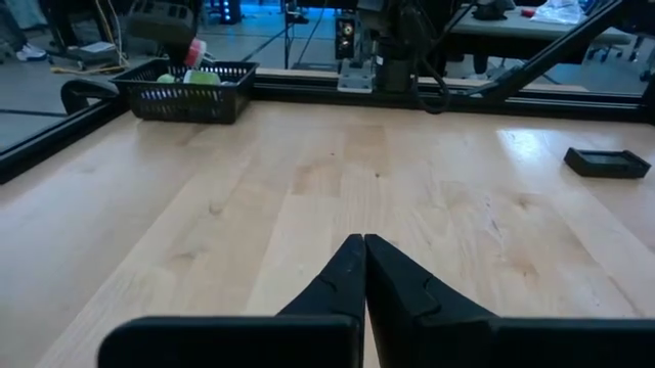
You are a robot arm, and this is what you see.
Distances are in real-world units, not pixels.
straight-line distance the point at [162, 112] to the point at [215, 349]: 17.1 inches
the point at [83, 263] camera distance: 8.6 inches
the point at [162, 112] distance from lens: 16.0 inches
farthest of the point at [516, 85] and the point at [215, 349]: The point at [516, 85]
closer to camera (the point at [81, 47] vs the point at [461, 198]): The point at [461, 198]
